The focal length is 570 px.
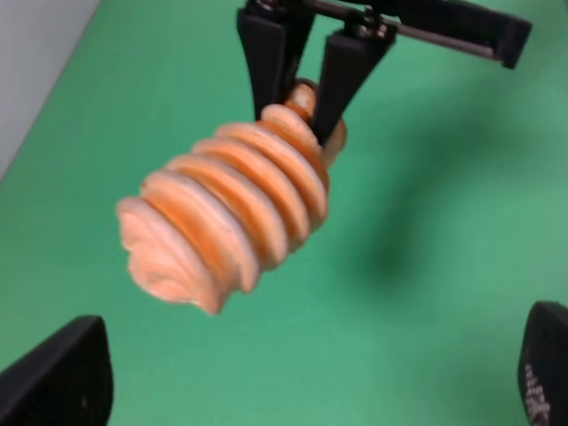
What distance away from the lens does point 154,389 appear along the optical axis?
335 mm

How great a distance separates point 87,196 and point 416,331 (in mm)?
269

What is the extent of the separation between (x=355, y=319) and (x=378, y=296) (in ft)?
0.066

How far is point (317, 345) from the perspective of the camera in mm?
320

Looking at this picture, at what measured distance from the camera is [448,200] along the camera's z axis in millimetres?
364

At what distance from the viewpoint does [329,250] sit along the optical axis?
361 millimetres

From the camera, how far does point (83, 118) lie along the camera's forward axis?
0.501m

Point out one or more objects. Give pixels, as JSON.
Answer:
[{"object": "roll", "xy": [228, 220]}]

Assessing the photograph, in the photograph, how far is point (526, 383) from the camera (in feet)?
0.349

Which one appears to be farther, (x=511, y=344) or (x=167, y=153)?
(x=167, y=153)

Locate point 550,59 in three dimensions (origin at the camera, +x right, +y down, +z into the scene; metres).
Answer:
(0.188, -0.108, 0.406)

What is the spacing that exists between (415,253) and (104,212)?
0.753 feet

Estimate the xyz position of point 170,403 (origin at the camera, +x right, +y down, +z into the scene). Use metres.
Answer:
(-0.064, 0.108, 0.327)

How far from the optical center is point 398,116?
0.413 meters

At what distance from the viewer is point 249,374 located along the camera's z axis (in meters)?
0.322

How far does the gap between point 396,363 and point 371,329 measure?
23 millimetres

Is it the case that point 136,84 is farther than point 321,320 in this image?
Yes
